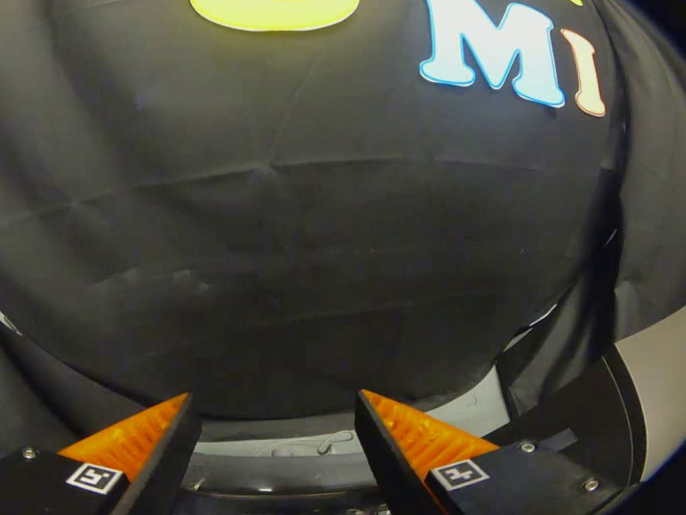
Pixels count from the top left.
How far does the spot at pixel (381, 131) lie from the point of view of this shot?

About 52.8 cm.

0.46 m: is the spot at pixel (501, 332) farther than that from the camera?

Yes.

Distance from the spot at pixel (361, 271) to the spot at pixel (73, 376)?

About 70.4 cm.

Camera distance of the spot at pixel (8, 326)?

About 35.5 cm.

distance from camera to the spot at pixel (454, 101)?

About 52.9 cm.

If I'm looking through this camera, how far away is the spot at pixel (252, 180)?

About 50.0 cm.

